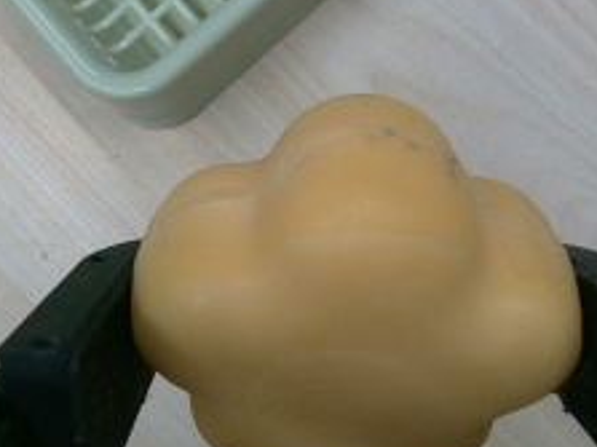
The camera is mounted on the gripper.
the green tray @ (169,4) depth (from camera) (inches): 6.9
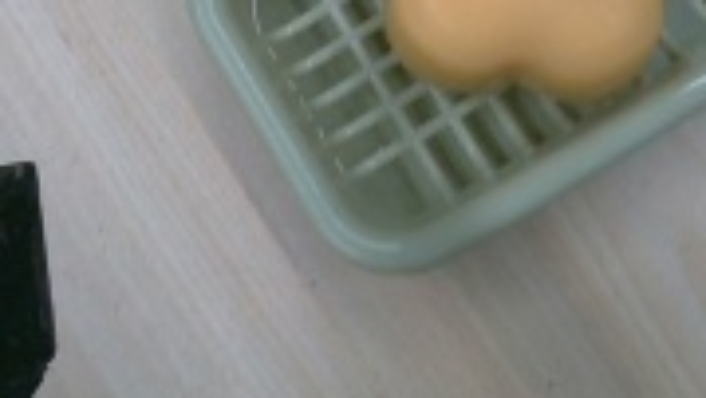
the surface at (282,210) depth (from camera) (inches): 8.1
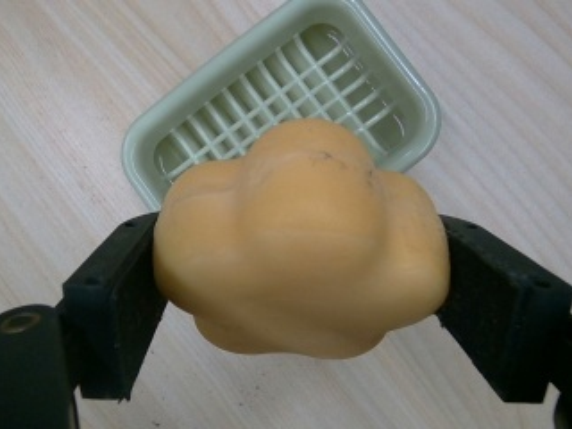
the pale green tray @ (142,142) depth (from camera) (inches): 6.4
